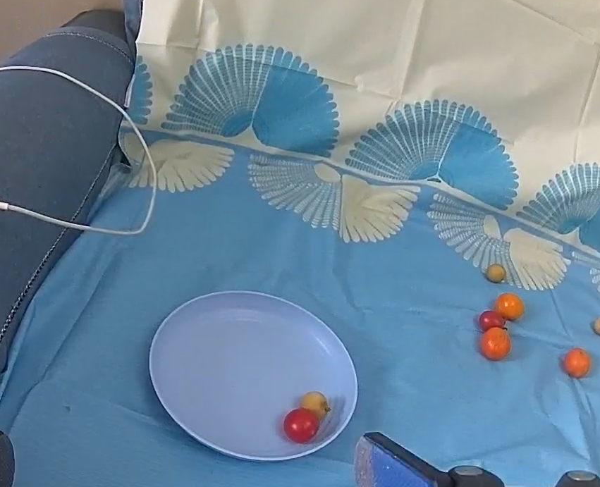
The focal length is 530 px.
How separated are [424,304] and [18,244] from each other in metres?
0.461

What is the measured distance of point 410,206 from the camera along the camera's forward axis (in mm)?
770

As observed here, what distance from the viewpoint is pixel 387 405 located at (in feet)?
1.631

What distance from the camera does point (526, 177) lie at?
30.19 inches

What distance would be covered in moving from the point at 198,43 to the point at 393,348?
48.3 cm

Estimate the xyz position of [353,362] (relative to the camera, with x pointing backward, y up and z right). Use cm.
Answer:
(-53.1, -12.0, 5.7)

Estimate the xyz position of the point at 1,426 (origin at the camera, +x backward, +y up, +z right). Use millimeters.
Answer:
(-365, -150, -245)

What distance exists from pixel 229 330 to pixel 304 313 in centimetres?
8.0

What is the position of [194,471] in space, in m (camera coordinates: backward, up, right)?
(-0.386, -0.182, -0.081)

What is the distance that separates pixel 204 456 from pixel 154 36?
0.564 metres

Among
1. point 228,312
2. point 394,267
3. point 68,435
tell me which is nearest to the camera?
point 68,435

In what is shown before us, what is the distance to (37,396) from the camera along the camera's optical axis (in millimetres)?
397

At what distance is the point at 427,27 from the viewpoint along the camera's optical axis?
0.710 m

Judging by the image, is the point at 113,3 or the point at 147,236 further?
the point at 113,3

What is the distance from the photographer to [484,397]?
0.538 m

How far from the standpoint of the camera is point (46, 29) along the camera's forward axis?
87.9 centimetres

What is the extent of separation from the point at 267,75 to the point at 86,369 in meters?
0.488

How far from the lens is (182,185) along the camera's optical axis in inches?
27.81

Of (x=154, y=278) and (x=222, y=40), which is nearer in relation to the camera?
(x=154, y=278)

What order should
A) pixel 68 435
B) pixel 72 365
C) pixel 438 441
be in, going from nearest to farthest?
1. pixel 68 435
2. pixel 72 365
3. pixel 438 441

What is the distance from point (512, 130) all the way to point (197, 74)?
0.487 meters

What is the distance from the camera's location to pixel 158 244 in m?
0.595

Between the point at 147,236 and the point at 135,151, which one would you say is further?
the point at 135,151
